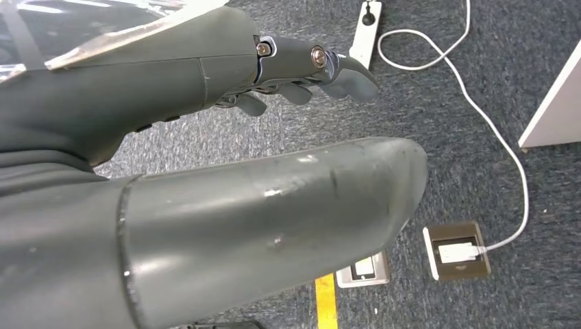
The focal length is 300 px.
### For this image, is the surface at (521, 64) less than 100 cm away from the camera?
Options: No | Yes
Yes

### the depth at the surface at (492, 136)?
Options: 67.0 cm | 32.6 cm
67.0 cm

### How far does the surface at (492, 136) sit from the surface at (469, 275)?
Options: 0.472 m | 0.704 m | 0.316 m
0.316 m

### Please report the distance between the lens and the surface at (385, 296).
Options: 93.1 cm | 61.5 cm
61.5 cm

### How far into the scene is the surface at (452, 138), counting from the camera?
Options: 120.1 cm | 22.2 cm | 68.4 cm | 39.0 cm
68.4 cm

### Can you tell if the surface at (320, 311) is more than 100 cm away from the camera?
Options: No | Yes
No

